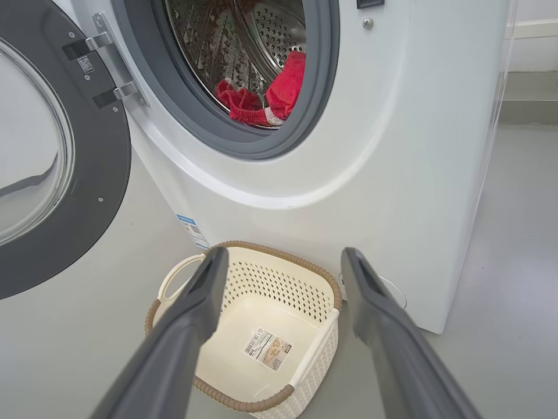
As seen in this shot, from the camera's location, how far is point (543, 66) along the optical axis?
0.82 m

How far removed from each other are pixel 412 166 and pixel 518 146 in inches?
27.62

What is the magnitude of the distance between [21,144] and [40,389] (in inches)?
19.47

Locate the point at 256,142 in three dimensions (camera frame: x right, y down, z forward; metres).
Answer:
(-0.032, -0.094, 0.401)

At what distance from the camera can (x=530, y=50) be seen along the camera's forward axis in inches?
32.05

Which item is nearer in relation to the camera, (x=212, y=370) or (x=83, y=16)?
(x=83, y=16)

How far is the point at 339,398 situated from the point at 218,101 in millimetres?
517

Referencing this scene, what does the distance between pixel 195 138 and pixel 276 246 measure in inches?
9.29

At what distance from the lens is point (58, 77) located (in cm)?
38.7

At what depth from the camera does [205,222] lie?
0.63m

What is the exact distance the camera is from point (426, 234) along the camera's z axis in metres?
0.32

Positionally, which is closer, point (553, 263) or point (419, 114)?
point (419, 114)

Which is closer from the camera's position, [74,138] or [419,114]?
[419,114]

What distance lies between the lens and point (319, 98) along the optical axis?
0.30 meters

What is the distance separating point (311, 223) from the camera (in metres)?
0.42

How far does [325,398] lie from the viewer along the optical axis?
420mm

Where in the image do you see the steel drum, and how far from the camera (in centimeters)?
(229, 41), 57.8 centimeters

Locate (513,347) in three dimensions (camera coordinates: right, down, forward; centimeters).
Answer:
(34.5, 20.3, 41.0)
